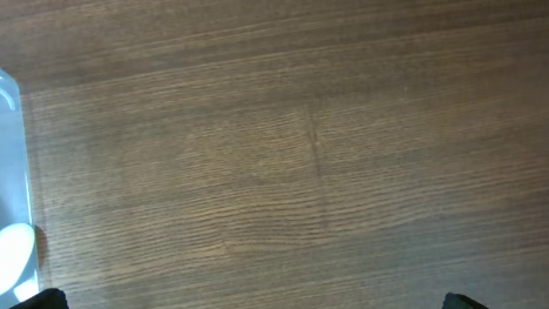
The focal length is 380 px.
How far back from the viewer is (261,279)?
0.859 ft

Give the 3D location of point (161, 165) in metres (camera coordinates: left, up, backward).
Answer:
(0.083, -0.008, -0.275)

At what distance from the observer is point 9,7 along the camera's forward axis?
294mm

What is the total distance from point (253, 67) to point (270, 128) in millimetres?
50

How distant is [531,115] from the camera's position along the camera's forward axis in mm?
301

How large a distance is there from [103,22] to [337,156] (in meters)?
0.21

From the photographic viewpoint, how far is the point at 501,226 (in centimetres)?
28.0

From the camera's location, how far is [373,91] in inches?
11.70

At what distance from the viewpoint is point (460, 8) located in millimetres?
317

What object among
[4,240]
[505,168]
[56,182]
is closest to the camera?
[4,240]

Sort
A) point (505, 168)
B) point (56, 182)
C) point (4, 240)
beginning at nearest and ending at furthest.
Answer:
point (4, 240) < point (56, 182) < point (505, 168)

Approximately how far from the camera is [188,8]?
0.994ft

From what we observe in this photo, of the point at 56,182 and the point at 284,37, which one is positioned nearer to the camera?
the point at 56,182

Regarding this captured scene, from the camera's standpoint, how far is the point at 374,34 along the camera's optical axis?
30.8 centimetres

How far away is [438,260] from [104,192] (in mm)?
243

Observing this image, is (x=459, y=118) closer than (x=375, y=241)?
No

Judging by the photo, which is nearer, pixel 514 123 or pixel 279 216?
pixel 279 216

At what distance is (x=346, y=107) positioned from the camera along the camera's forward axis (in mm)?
293

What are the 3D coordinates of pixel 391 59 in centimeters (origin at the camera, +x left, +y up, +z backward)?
(-9.0, 7.4, -30.4)

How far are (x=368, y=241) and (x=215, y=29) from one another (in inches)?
7.79

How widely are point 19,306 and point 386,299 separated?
24.0 cm

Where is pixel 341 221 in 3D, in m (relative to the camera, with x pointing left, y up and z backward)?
(-0.048, -0.048, -0.274)

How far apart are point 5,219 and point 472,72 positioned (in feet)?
1.20
